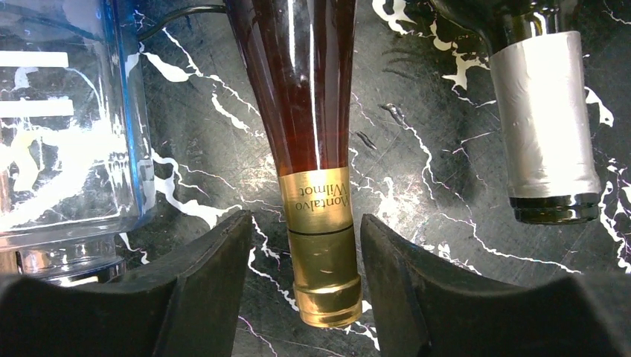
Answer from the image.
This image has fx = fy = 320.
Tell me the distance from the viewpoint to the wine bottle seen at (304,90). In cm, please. about 11.9 cm
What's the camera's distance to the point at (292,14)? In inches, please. about 4.5 in
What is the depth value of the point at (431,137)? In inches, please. about 6.9 in
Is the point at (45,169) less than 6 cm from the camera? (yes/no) no
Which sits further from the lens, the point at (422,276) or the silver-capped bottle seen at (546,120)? the silver-capped bottle seen at (546,120)
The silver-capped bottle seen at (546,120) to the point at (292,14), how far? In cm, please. about 9.9 cm
